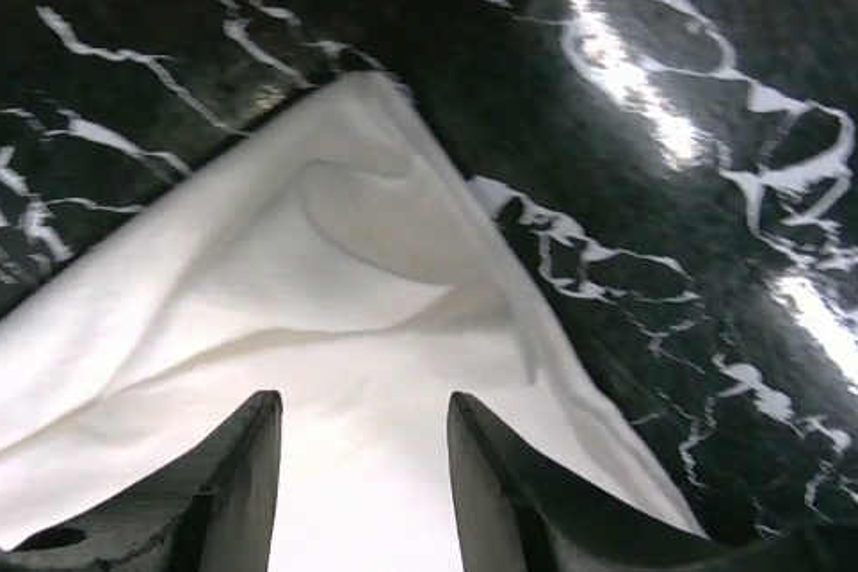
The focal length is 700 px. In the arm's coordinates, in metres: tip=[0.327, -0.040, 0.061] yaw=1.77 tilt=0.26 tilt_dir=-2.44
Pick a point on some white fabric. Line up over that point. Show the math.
White fabric: pixel (330, 268)
Going straight down, the gripper lands at: (381, 308)
Gap right in the picture: about -0.012 m
Gap up in the picture: about 0.011 m
Picture right, in the arm's axes = (cos(yaw), sin(yaw)) = (cos(1.77), sin(1.77)) = (-0.198, 0.980)
Picture up, in the arm's axes = (-sin(yaw), cos(yaw)) = (-0.980, -0.198)
Move = gap right * picture right + gap up * picture up = -0.012 * (-0.198, 0.980) + 0.011 * (-0.980, -0.198) = (-0.008, -0.014) m
New position = tip + move = (0.327, -0.040) + (-0.008, -0.014) = (0.319, -0.054) m
Length of the move = sqrt((-0.008)^2 + (-0.014)^2) = 0.016 m
Already lined up (within 0.02 m)? 0.016 < 0.02, so yes
